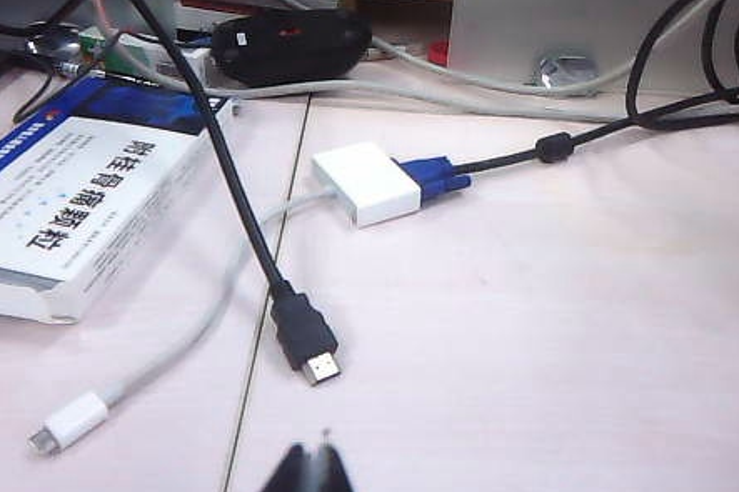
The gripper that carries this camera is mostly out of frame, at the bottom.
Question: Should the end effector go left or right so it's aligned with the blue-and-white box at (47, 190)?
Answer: left

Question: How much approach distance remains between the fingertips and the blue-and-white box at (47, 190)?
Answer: 23.9 cm

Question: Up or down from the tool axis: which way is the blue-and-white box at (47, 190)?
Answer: down

